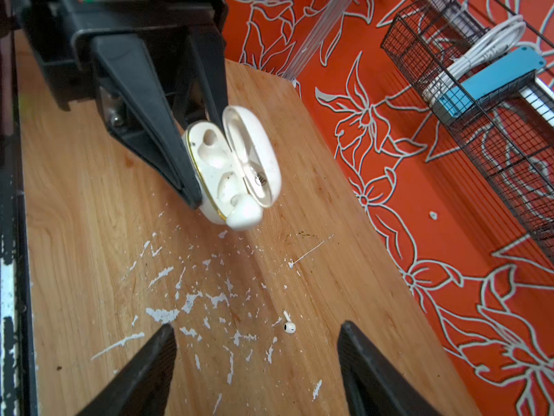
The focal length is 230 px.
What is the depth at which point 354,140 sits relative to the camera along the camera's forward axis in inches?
29.71

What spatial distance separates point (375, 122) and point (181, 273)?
25.79 inches

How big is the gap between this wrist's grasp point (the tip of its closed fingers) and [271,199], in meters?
0.058

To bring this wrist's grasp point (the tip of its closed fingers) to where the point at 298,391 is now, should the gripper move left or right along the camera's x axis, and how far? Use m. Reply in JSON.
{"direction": "right", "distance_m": 0.037}

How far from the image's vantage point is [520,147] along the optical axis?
0.500 m

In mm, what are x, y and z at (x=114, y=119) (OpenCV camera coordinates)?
(-96, -49, 129)

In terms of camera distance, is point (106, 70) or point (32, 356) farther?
point (32, 356)

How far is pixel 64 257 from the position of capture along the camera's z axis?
0.783 ft

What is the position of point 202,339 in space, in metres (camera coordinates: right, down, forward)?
(-0.095, 0.154, 0.288)

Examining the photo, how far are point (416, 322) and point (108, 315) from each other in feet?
2.137

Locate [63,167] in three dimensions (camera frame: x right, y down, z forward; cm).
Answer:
(-27.6, -4.9, 27.7)

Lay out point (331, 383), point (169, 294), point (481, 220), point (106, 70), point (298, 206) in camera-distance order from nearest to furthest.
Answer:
point (106, 70) < point (169, 294) < point (331, 383) < point (298, 206) < point (481, 220)

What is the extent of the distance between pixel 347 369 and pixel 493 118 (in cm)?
63.4

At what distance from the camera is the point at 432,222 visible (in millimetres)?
637

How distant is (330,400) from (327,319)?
0.109 metres

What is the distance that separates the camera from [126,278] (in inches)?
10.50

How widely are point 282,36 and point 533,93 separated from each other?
63.1 centimetres

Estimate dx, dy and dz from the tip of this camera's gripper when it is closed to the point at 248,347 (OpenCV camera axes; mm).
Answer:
(-33, 129, 224)

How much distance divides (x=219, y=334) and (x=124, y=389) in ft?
0.878

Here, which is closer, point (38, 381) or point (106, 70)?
point (106, 70)

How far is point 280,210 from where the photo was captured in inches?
19.44

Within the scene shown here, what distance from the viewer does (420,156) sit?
637mm

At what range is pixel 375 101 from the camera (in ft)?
2.291

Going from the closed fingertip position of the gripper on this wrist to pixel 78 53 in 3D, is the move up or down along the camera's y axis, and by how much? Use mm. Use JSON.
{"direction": "up", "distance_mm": 115}

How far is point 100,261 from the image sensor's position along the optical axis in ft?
0.845

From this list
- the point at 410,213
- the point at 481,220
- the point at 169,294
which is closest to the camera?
the point at 169,294

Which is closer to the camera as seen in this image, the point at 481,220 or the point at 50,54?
the point at 50,54
